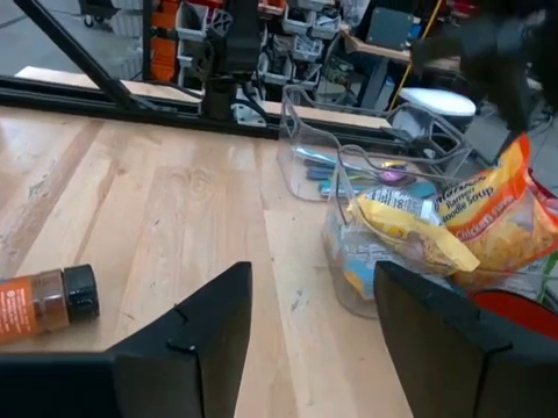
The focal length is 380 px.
Of the spot at (546, 163) and the spot at (307, 172), which has the smaller depth?
=> spot at (307, 172)
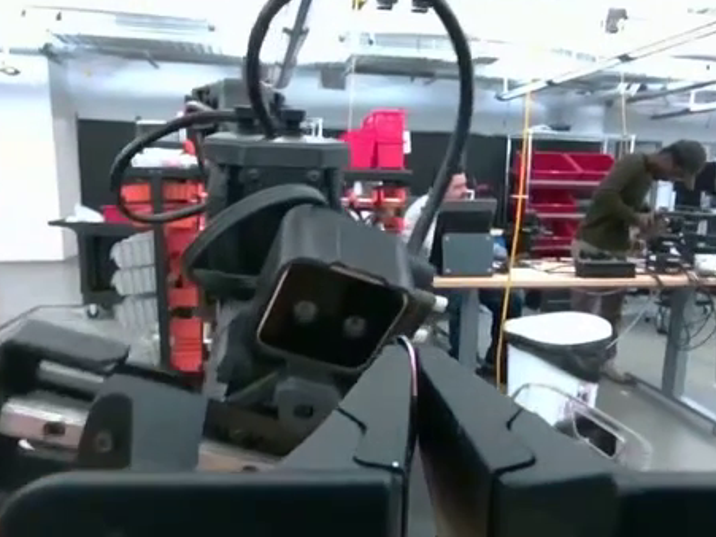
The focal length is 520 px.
Of the spot at (494, 178) and the spot at (558, 355), which has the smaller depth?
=> spot at (558, 355)
